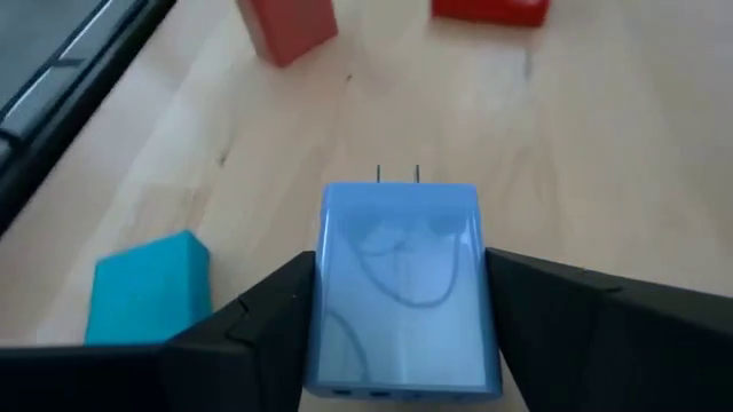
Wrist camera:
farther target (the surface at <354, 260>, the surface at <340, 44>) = surface at <340, 44>
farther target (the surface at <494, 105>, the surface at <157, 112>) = surface at <157, 112>
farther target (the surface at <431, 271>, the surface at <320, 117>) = surface at <320, 117>
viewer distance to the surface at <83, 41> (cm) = 25
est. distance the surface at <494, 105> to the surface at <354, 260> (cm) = 11
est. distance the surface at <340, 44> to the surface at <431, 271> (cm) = 16
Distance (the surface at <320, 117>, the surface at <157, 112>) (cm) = 9
